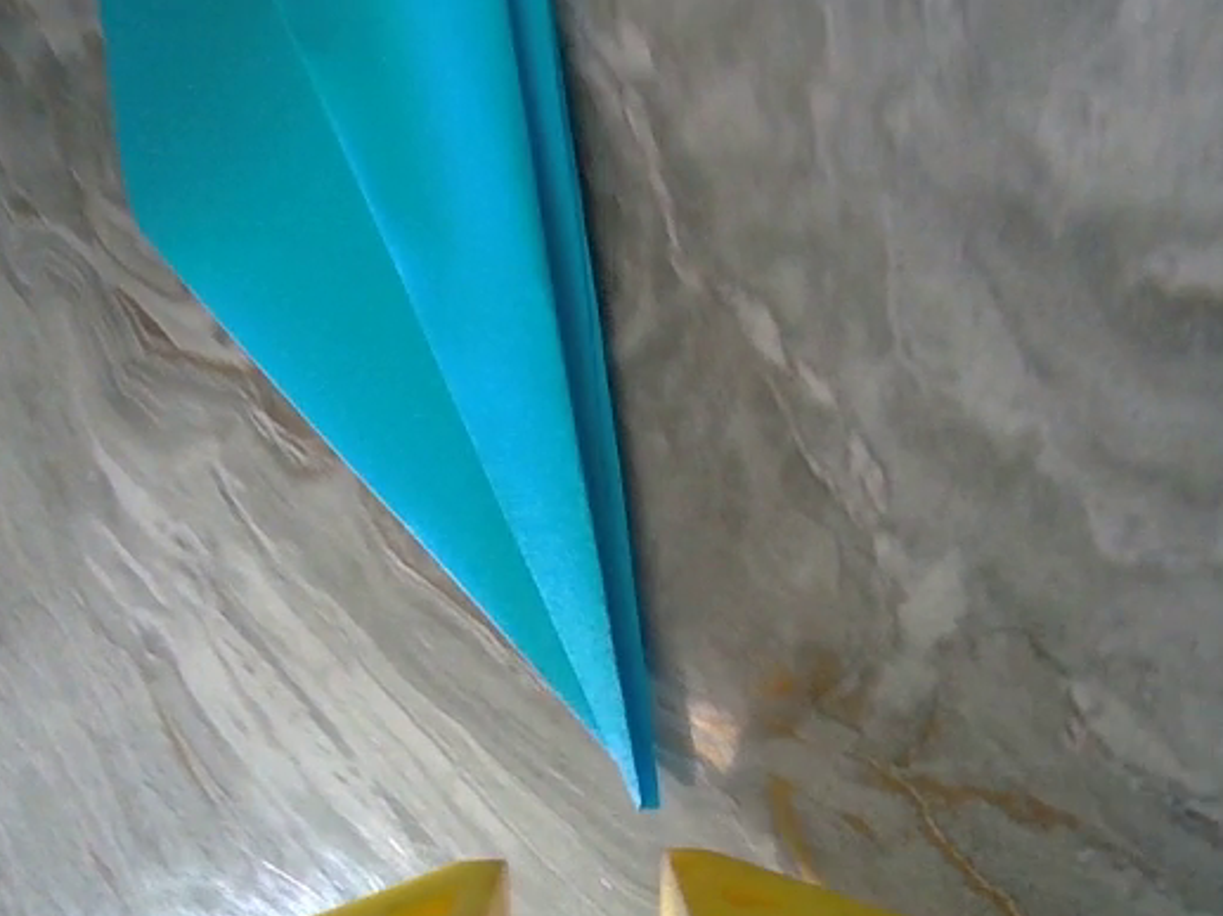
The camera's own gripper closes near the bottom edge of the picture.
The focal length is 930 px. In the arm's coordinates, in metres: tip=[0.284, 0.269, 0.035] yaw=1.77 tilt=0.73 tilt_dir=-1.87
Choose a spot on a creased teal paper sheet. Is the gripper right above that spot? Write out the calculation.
Creased teal paper sheet: at (346, 152)
Spot straight below the gripper: (691, 833)
Error right in the image ≈ -0.048 m
Error up in the image ≈ 0.084 m
Image right, in the arm's axes = (cos(yaw), sin(yaw)) = (cos(1.77), sin(1.77)) = (-0.198, 0.980)
Image up, in the arm's axes = (-sin(yaw), cos(yaw)) = (-0.980, -0.198)
Move = error right × image right + error up × image up = -0.048 × (-0.198, 0.980) + 0.084 × (-0.980, -0.198) = (-0.073, -0.064) m
Goal = tip + move = (0.284, 0.269) + (-0.073, -0.064) = (0.211, 0.205) m
Length of the move = √((-0.073)² + (-0.064)²) = 0.097 m
Lined up (within 0.02 m)? 0.097 ≥ 0.02, so no
